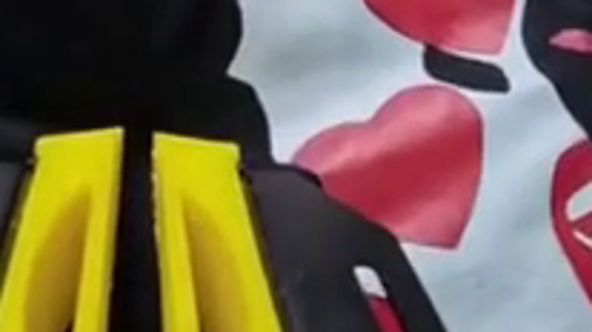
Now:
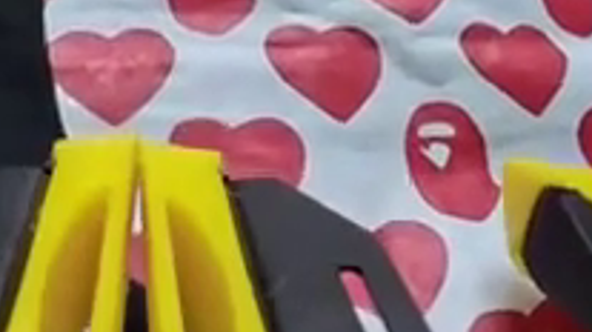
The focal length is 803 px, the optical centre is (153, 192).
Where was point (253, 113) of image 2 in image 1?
out of view
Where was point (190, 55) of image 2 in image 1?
out of view
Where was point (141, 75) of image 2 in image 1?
out of view
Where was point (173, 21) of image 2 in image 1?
out of view
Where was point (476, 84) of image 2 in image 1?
out of view
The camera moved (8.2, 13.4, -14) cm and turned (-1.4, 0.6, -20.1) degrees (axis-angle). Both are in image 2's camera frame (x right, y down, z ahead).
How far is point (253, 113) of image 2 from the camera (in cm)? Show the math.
Match in image 1: out of view, so can't triangulate
Depth ≈ 29.8 cm
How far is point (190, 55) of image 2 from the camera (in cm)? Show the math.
Match in image 1: out of view, so can't triangulate
Depth ≈ 30.4 cm
